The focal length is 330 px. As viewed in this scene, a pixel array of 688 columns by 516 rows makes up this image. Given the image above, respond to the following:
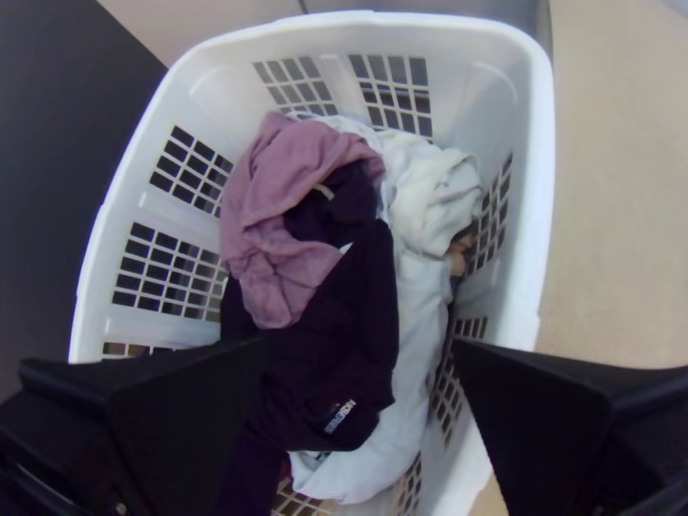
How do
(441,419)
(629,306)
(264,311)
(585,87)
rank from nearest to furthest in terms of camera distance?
(629,306) < (585,87) < (441,419) < (264,311)

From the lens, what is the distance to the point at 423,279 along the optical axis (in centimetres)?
28.7

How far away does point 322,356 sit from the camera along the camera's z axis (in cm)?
27.5

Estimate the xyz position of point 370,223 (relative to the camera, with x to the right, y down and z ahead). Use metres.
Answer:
(0.022, -0.029, 0.271)

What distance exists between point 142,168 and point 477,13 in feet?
1.73

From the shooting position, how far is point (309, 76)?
1.068 feet

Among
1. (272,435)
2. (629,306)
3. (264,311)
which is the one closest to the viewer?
(629,306)

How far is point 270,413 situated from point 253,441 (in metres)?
0.05

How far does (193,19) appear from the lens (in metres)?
0.57

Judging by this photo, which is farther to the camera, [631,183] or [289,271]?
[289,271]

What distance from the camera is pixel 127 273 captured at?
1.065 ft

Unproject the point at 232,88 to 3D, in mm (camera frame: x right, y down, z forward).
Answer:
(-142, -214, 361)

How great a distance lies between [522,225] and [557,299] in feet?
0.16

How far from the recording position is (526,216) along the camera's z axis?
16.5 cm

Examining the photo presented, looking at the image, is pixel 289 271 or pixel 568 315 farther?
pixel 289 271

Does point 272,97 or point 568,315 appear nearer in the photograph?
point 568,315

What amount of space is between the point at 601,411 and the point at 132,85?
1.08 meters

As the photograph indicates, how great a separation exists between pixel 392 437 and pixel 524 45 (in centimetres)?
36.2

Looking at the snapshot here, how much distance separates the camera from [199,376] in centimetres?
6.9

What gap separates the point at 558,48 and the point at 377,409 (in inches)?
13.75

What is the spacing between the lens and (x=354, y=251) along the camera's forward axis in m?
0.27

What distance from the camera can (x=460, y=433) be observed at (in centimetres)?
15.5

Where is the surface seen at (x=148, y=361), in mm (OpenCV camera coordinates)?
(-44, 23, 62)
